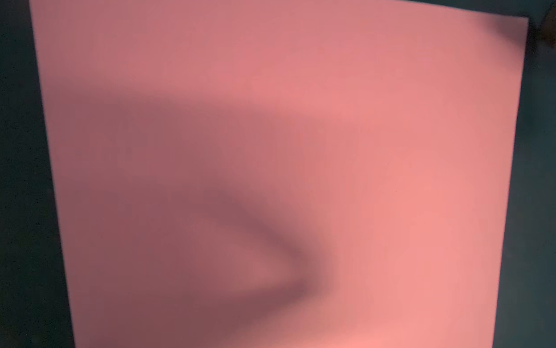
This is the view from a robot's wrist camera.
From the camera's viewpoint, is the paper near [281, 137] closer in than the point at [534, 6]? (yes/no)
Yes

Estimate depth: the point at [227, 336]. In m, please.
0.102 m.

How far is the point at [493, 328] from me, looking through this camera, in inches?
Roughly 6.5 in.

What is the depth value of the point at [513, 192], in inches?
6.2 in.

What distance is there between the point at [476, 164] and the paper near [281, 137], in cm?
Around 9.5 cm, point to point.

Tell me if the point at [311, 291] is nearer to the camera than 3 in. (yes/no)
No

